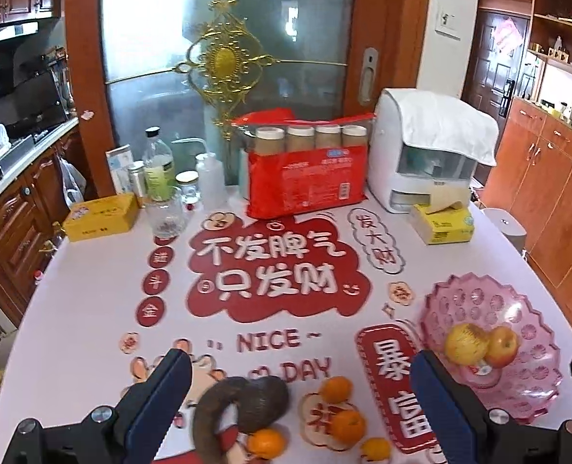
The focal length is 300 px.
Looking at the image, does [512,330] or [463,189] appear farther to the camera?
[463,189]

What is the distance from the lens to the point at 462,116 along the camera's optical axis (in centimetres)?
56.8

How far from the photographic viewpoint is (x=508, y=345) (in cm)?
34.6

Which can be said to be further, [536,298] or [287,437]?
[536,298]

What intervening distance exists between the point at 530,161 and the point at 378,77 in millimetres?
1715

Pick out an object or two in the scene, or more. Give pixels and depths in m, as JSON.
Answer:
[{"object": "red apple", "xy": [502, 345], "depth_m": 0.350}, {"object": "cloth", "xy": [445, 123], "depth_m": 0.559}, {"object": "yellow apple", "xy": [466, 343], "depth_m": 0.349}, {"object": "yellow tissue box", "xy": [443, 225], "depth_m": 0.595}, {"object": "dark brown overripe banana", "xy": [207, 419], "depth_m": 0.296}, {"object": "pink plastic fruit bowl", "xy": [538, 371], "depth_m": 0.312}]

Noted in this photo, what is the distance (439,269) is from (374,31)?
58.9 centimetres

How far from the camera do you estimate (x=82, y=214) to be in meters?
0.60

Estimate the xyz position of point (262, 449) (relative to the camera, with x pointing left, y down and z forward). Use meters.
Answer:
(0.029, 0.239, 0.268)

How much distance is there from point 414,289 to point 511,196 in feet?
6.46

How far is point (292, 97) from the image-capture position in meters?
0.71

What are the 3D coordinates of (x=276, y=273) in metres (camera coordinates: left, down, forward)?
(0.018, 0.075, 0.535)

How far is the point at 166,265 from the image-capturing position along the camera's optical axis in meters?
0.55

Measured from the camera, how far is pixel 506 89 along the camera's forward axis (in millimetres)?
2065

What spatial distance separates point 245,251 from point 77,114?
0.58 meters

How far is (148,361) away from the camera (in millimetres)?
381

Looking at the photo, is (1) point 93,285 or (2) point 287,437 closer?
(2) point 287,437

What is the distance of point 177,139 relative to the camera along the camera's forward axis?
69.1 cm
